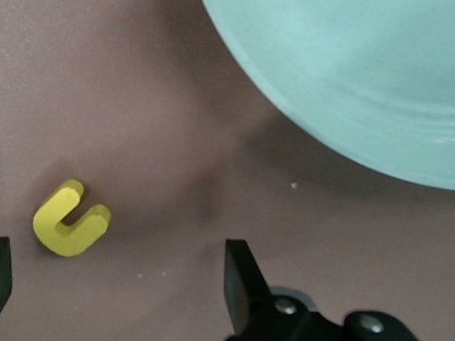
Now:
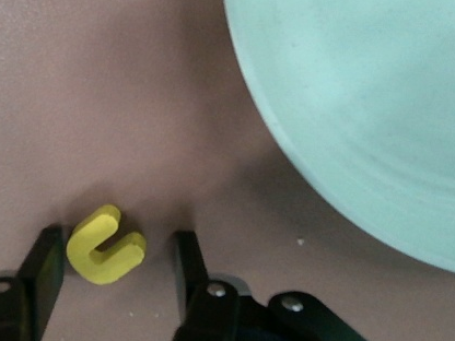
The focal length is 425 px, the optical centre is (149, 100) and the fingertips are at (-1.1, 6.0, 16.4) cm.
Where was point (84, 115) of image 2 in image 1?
[75, 97]
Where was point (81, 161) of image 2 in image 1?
[76, 139]
